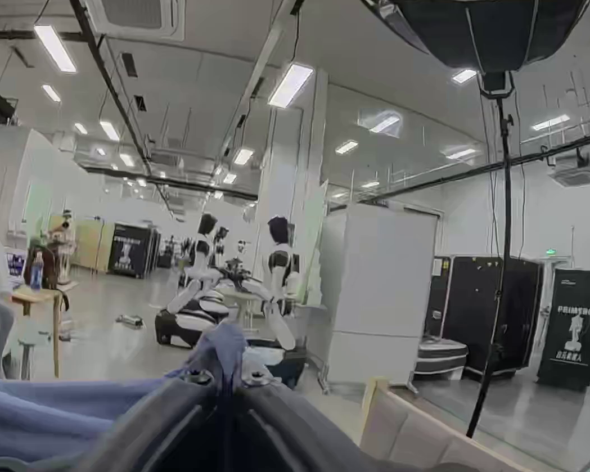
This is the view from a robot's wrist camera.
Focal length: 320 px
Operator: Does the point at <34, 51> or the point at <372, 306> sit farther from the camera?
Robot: That would be the point at <34, 51>.
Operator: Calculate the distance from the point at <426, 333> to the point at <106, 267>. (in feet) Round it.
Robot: The distance is about 20 ft.
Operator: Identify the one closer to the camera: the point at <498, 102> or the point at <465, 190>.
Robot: The point at <498, 102> is nearer the lens.
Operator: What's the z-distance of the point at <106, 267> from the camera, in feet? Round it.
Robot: It's about 20 ft away.
